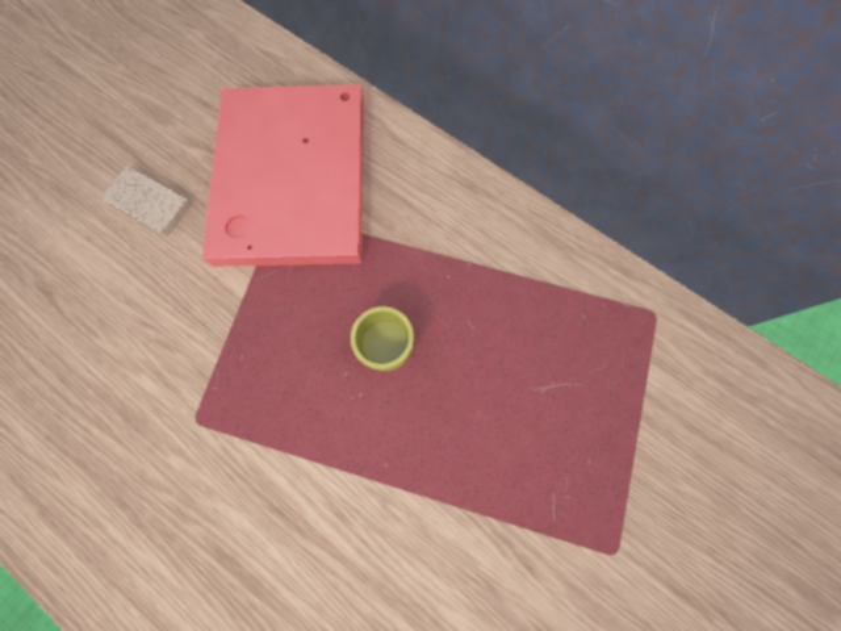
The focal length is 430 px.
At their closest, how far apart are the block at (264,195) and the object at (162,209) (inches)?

1.1

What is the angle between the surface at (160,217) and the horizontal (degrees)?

1

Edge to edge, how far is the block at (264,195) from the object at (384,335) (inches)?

2.3

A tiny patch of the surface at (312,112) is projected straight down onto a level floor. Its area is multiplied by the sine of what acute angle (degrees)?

90

